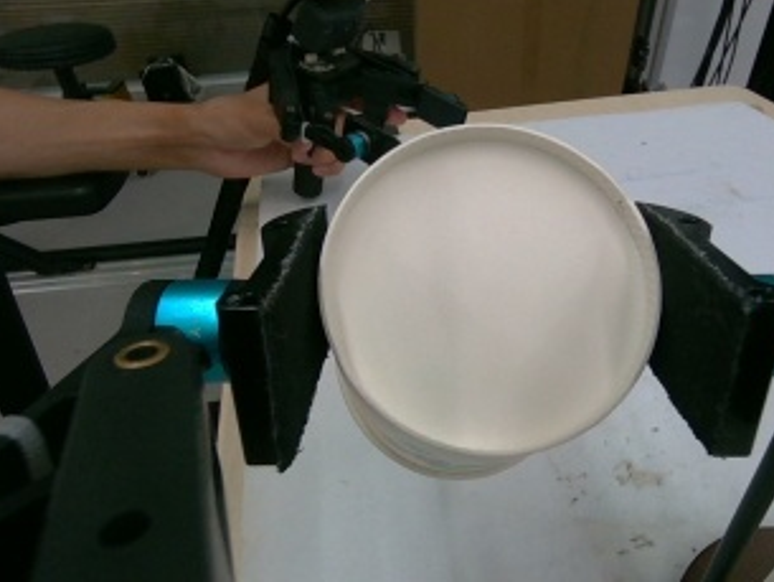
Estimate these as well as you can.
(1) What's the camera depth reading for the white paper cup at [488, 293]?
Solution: 93 mm
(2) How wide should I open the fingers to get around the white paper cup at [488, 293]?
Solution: 56 mm
